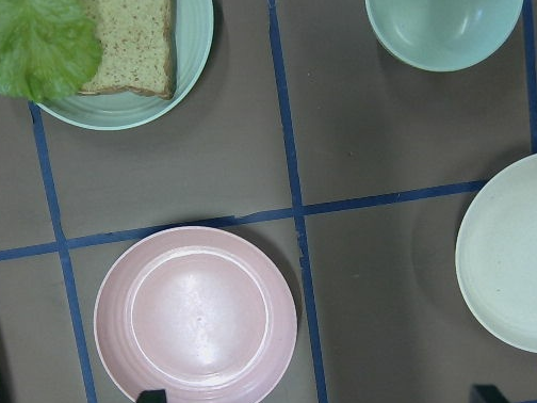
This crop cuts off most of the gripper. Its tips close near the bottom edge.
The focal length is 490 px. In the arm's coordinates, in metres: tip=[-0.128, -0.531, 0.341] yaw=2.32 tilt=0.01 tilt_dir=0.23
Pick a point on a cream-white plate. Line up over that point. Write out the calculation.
Cream-white plate: pixel (535, 243)
Where the gripper would land: (290, 238)
Error right in the picture ≈ 0.249 m
Error up in the picture ≈ -0.006 m
Picture right, in the arm's axes = (cos(yaw), sin(yaw)) = (cos(2.32), sin(2.32)) = (-0.681, 0.732)
Picture up, in the arm's axes = (-sin(yaw), cos(yaw)) = (-0.732, -0.681)
Move = error right · picture right + error up · picture up = 0.249 · (-0.681, 0.732) + (-0.006) · (-0.732, -0.681) = (-0.165, 0.186) m
Goal = tip + move = (-0.128, -0.531) + (-0.165, 0.186) = (-0.293, -0.345) m
Length of the move = √((-0.165)² + 0.186²) = 0.249 m
Already lined up (within 0.02 m)? 0.249 ≥ 0.02, so no
